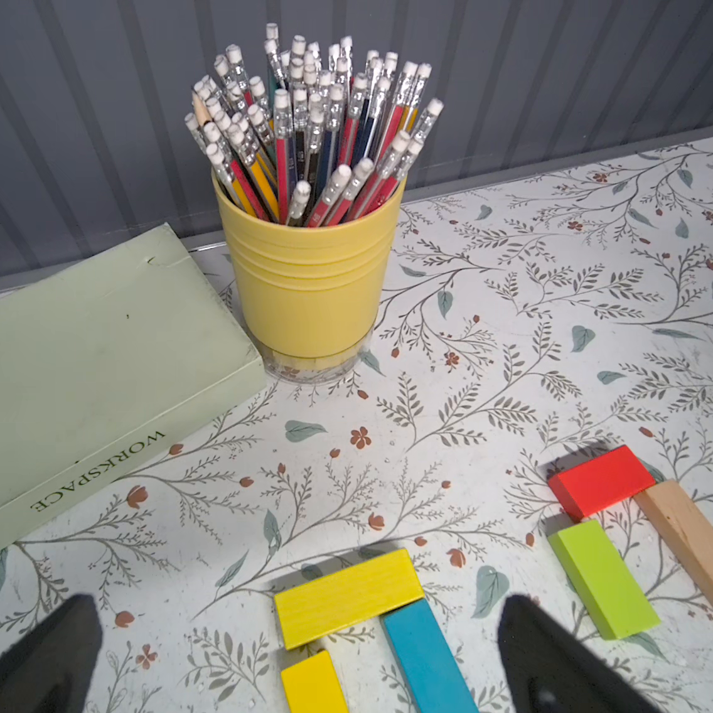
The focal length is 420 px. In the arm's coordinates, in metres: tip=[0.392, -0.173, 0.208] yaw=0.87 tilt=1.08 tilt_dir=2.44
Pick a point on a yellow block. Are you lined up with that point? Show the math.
Yellow block: at (319, 607)
Where the gripper would land if it went straight down: (300, 661)
Offset right in the picture ≈ 0.012 m
Offset up in the picture ≈ 0.026 m
Picture right, in the arm's axes = (cos(yaw), sin(yaw)) = (cos(0.87), sin(0.87)) = (0.645, 0.764)
Picture up, in the arm's axes = (-sin(yaw), cos(yaw)) = (-0.764, 0.645)
Move = offset right × picture right + offset up × picture up = 0.012 × (0.645, 0.764) + 0.026 × (-0.764, 0.645) = (-0.012, 0.026) m
New position = tip + move = (0.392, -0.173) + (-0.012, 0.026) = (0.380, -0.147) m
Length of the move = √((-0.012)² + 0.026²) = 0.029 m
Lined up (within 0.02 m)? 0.029 ≥ 0.02, so no
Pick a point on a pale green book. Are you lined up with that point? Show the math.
Pale green book: at (27, 401)
Where the gripper would land if it went straight down: (300, 661)
Offset right in the picture ≈ -0.197 m
Offset up in the picture ≈ 0.150 m
Picture right, in the arm's axes = (cos(yaw), sin(yaw)) = (cos(0.87), sin(0.87)) = (0.645, 0.764)
Picture up, in the arm's axes = (-sin(yaw), cos(yaw)) = (-0.764, 0.645)
Move = offset right × picture right + offset up × picture up = -0.197 × (0.645, 0.764) + 0.150 × (-0.764, 0.645) = (-0.242, -0.054) m
New position = tip + move = (0.392, -0.173) + (-0.242, -0.054) = (0.150, -0.227) m
Length of the move = √((-0.242)² + (-0.054)²) = 0.248 m
Lined up (within 0.02 m)? 0.248 ≥ 0.02, so no
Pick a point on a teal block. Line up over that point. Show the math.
Teal block: at (441, 694)
Where the gripper would land if it went straight down: (300, 661)
Offset right in the picture ≈ 0.078 m
Offset up in the picture ≈ -0.014 m
Picture right, in the arm's axes = (cos(yaw), sin(yaw)) = (cos(0.87), sin(0.87)) = (0.645, 0.764)
Picture up, in the arm's axes = (-sin(yaw), cos(yaw)) = (-0.764, 0.645)
Move = offset right × picture right + offset up × picture up = 0.078 × (0.645, 0.764) + (-0.014) × (-0.764, 0.645) = (0.061, 0.051) m
New position = tip + move = (0.392, -0.173) + (0.061, 0.051) = (0.453, -0.122) m
Length of the move = √(0.061² + 0.051²) = 0.080 m
Lined up to begin with (within 0.02 m)? 0.080 ≥ 0.02, so no
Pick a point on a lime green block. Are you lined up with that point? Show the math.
Lime green block: at (621, 610)
Where the gripper would land if it went straight down: (300, 661)
Offset right in the picture ≈ 0.191 m
Offset up in the picture ≈ 0.023 m
Picture right, in the arm's axes = (cos(yaw), sin(yaw)) = (cos(0.87), sin(0.87)) = (0.645, 0.764)
Picture up, in the arm's axes = (-sin(yaw), cos(yaw)) = (-0.764, 0.645)
Move = offset right × picture right + offset up × picture up = 0.191 × (0.645, 0.764) + 0.023 × (-0.764, 0.645) = (0.106, 0.161) m
New position = tip + move = (0.392, -0.173) + (0.106, 0.161) = (0.498, -0.012) m
Length of the move = √(0.106² + 0.161²) = 0.193 m
Lined up (within 0.02 m)? 0.193 ≥ 0.02, so no
